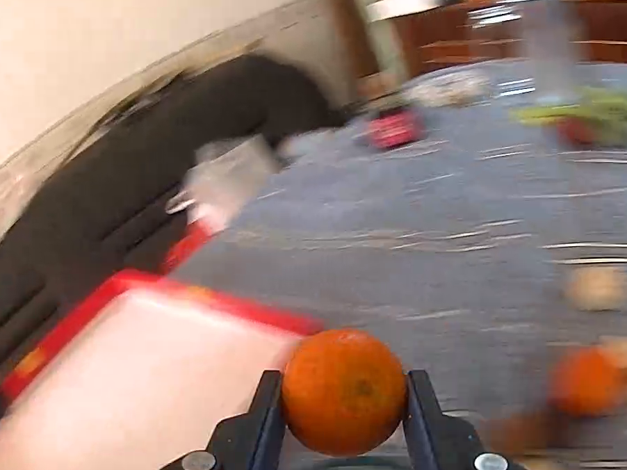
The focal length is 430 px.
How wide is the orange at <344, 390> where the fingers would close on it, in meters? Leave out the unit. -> 0.032
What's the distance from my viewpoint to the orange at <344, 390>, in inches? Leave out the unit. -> 4.1
